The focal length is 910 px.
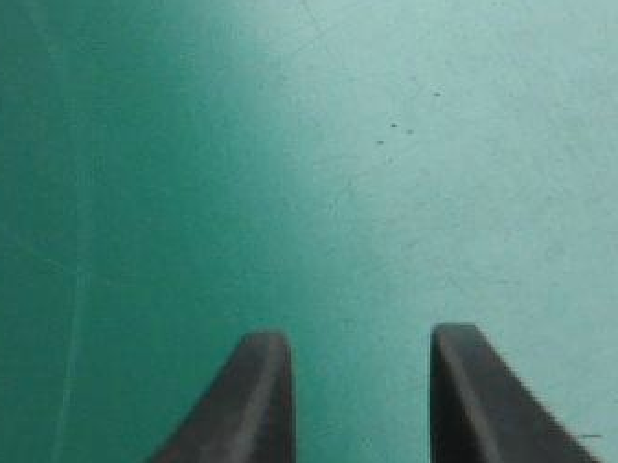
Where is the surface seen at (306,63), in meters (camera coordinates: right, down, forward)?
(-0.002, -0.094, 0.504)

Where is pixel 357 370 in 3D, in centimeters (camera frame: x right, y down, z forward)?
(2.1, 5.9, 39.3)

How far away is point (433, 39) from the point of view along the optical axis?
49.1cm

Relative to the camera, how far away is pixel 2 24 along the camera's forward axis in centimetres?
58.4

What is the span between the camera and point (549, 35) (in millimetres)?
474

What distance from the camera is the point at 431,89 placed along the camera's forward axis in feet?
1.54

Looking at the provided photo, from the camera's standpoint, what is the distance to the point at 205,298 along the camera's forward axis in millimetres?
430

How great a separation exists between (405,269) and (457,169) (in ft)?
0.20

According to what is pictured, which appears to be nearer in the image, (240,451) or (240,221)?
(240,451)

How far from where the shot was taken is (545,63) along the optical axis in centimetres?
46.3

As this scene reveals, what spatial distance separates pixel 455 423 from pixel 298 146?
380mm

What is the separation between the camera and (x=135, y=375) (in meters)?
0.42

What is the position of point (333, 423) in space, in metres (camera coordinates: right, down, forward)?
(0.010, 0.079, 0.382)

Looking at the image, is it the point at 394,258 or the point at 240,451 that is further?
the point at 394,258

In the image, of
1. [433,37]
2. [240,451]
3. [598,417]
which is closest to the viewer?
[240,451]

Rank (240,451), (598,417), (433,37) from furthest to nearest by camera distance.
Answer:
(433,37), (598,417), (240,451)

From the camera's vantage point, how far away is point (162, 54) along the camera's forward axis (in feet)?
1.75

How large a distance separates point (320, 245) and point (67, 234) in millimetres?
134

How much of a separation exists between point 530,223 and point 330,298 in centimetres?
9.8

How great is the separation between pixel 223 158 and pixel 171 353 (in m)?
0.11

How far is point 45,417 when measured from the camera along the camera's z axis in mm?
415

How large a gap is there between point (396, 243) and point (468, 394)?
328 mm

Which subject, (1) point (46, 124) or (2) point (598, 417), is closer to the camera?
(2) point (598, 417)
